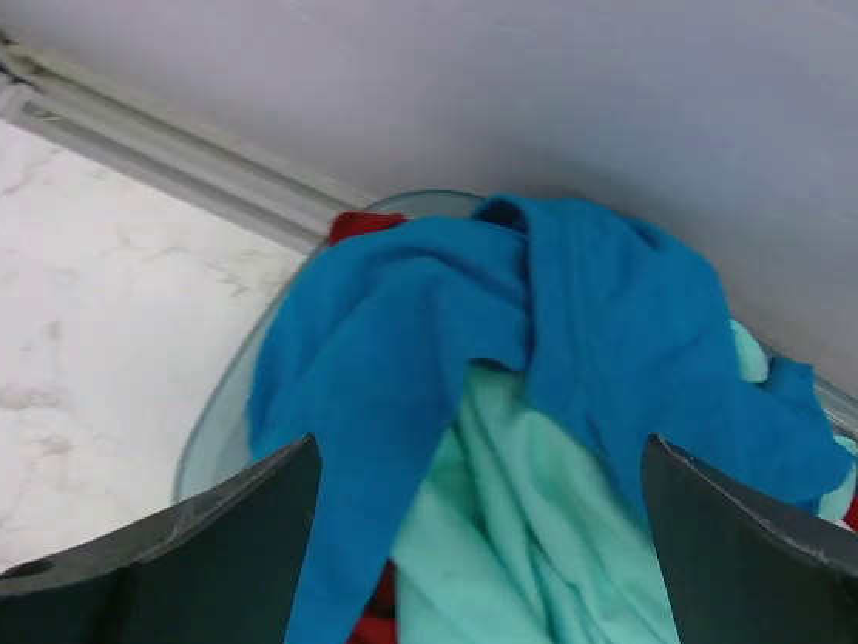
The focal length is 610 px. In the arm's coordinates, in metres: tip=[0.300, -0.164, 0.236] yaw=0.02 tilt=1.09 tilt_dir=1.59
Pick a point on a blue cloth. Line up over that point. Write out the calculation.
Blue cloth: at (568, 292)
Where the gripper would land: (479, 478)
Gap right in the picture: about 0.036 m
Gap up in the picture: about 0.074 m
Picture right, in the arm's axes = (cos(yaw), sin(yaw)) = (cos(0.02), sin(0.02)) = (1.000, 0.020)
Picture up, in the arm's axes = (-sin(yaw), cos(yaw)) = (-0.020, 1.000)
Move = gap right * picture right + gap up * picture up = 0.036 * (1.000, 0.020) + 0.074 * (-0.020, 1.000) = (0.035, 0.075) m
New position = tip + move = (0.300, -0.164) + (0.035, 0.075) = (0.335, -0.089) m
Distance to move = sqrt(0.035^2 + 0.075^2) = 0.083 m
Already lined up (within 0.02 m)? 0.083 >= 0.02, so no
